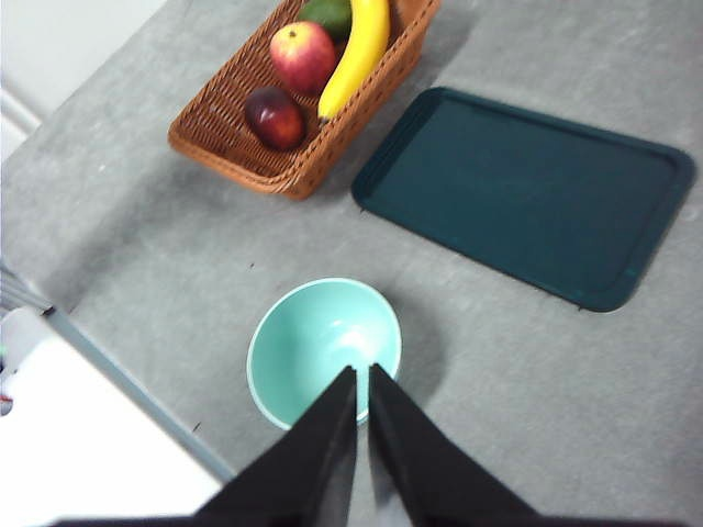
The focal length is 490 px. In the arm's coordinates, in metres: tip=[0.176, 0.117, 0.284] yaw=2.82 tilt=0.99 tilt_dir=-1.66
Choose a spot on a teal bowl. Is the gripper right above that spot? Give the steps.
Teal bowl: pixel (323, 347)
Spot straight below the gripper: (487, 512)
Error right in the image: about -0.118 m
Error up in the image: about 0.127 m
Image right, in the arm's axes = (cos(yaw), sin(yaw)) = (cos(2.82), sin(2.82)) = (-0.949, 0.316)
Image up, in the arm's axes = (-sin(yaw), cos(yaw)) = (-0.316, -0.949)
Move = error right * image right + error up * image up = -0.118 * (-0.949, 0.316) + 0.127 * (-0.316, -0.949) = (0.072, -0.158) m
Target = tip + move = (0.176, 0.117) + (0.072, -0.158) = (0.248, -0.041) m
Distance to move = sqrt(0.072^2 + (-0.158)^2) = 0.174 m
Lined up (within 0.02 m)? 0.174 >= 0.02, so no
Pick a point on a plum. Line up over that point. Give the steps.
Plum: pixel (275, 118)
Spot straight below the gripper: (487, 512)
Error right in the image: about -0.153 m
Error up in the image: about 0.352 m
Image right, in the arm's axes = (cos(yaw), sin(yaw)) = (cos(2.82), sin(2.82)) = (-0.949, 0.316)
Image up, in the arm's axes = (-sin(yaw), cos(yaw)) = (-0.316, -0.949)
Move = error right * image right + error up * image up = -0.153 * (-0.949, 0.316) + 0.352 * (-0.316, -0.949) = (0.034, -0.382) m
Target = tip + move = (0.176, 0.117) + (0.034, -0.382) = (0.210, -0.265) m
Distance to move = sqrt(0.034^2 + (-0.382)^2) = 0.384 m
Lined up to begin with (within 0.02 m)? 0.384 >= 0.02, so no
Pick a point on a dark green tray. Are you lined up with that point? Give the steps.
Dark green tray: pixel (528, 192)
Spot straight below the gripper: (487, 512)
Error right in the image: about 0.071 m
Error up in the image: about 0.245 m
Image right, in the arm's axes = (cos(yaw), sin(yaw)) = (cos(2.82), sin(2.82)) = (-0.949, 0.316)
Image up, in the arm's axes = (-sin(yaw), cos(yaw)) = (-0.316, -0.949)
Move = error right * image right + error up * image up = 0.071 * (-0.949, 0.316) + 0.245 * (-0.316, -0.949) = (-0.145, -0.210) m
Target = tip + move = (0.176, 0.117) + (-0.145, -0.210) = (0.031, -0.093) m
Distance to move = sqrt((-0.145)^2 + (-0.210)^2) = 0.255 m
Lined up (within 0.02 m)? 0.255 >= 0.02, so no
